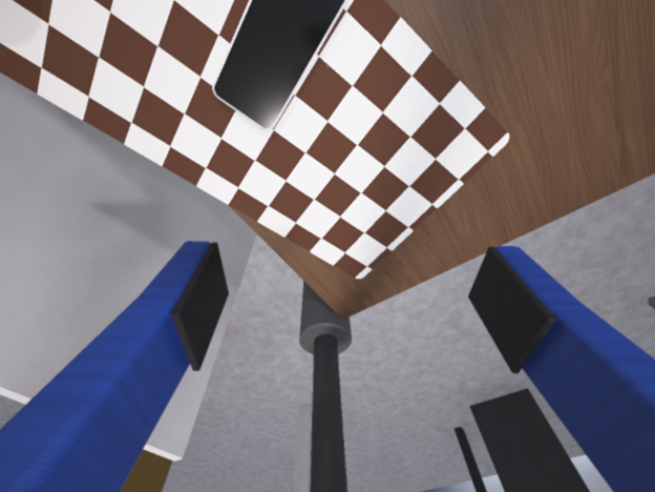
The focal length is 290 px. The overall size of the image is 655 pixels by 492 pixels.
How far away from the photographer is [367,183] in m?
0.350

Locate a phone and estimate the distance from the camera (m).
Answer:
[274, 52], 0.265 m

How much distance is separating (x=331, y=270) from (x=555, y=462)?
251.7 cm

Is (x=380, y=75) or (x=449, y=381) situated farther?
(x=449, y=381)

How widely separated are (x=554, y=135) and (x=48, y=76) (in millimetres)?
528

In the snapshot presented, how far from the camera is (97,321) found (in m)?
0.497

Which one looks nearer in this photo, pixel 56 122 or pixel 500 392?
pixel 56 122

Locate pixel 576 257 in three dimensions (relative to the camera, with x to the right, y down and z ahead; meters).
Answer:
(1.308, 0.056, 1.527)

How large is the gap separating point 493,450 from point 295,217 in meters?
2.651

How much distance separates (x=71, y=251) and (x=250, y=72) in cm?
48.9

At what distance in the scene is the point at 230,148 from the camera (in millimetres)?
323

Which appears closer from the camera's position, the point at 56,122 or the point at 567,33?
the point at 567,33

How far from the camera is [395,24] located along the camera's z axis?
263 mm

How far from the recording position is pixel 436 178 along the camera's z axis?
34.9 centimetres

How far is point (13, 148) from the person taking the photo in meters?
0.516

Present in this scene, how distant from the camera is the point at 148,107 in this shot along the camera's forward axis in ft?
0.975

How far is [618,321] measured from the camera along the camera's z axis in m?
1.831

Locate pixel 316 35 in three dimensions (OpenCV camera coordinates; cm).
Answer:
(-1.0, -19.0, 25.9)
